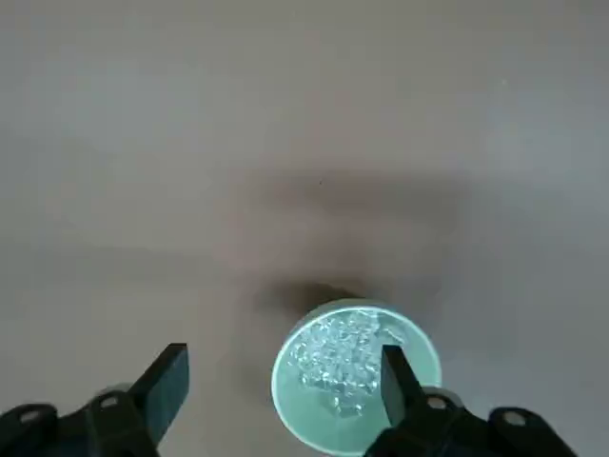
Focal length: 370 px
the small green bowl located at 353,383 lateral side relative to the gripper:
Right.
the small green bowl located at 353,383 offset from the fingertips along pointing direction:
0.123 metres.
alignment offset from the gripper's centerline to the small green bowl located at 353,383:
Right 0.043 metres / down 0.082 metres.
